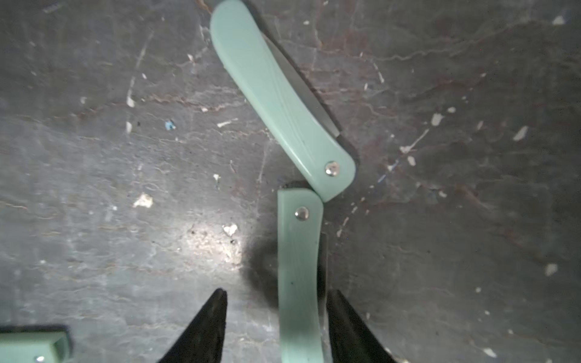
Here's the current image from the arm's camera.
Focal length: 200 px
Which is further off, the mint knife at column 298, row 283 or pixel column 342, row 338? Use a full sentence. In terms of distance to the camera, between the mint knife at column 298, row 283 and pixel column 342, row 338 the larger belongs to the mint knife at column 298, row 283.
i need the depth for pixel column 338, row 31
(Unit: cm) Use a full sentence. The range from the camera to pixel column 338, row 31 is 9.6 centimeters.
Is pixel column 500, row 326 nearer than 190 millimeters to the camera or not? yes
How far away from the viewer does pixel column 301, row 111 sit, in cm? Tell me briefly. Pixel column 301, row 111 sits 9.6 centimeters from the camera.
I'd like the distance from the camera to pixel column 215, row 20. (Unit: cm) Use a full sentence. The distance between the lens and pixel column 215, row 20 is 9.2 centimeters.
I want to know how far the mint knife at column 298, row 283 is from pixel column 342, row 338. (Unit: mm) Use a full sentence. The straight-line distance between the mint knife at column 298, row 283 and pixel column 342, row 338 is 33 millimeters.
